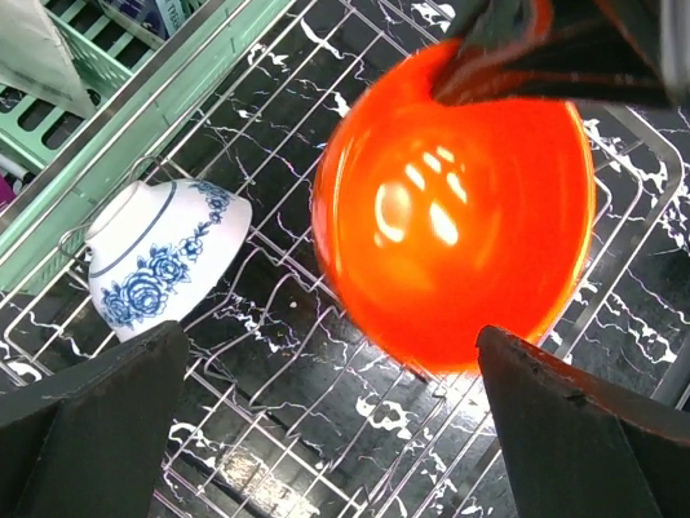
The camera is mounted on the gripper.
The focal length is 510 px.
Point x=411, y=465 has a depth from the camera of 16 inches.
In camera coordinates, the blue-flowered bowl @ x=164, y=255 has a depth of 11 inches.
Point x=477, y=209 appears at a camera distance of 8 inches.
